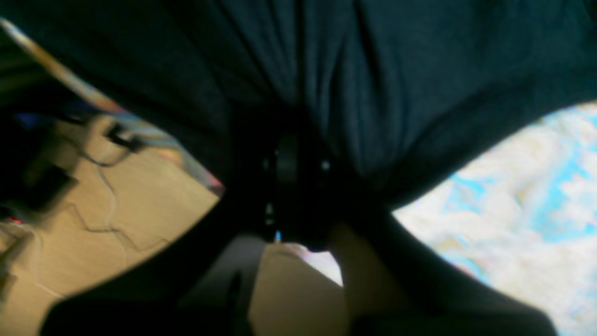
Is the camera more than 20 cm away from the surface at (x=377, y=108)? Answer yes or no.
No
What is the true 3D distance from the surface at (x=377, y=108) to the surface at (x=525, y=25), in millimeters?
It comes to 66 mm.
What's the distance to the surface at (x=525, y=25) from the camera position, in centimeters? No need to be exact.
Estimated at 10 cm.
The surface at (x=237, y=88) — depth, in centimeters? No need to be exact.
Around 10 cm.
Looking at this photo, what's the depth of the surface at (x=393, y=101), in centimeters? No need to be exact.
Somewhere near 10 cm.
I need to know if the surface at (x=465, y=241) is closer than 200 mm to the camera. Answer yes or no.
Yes
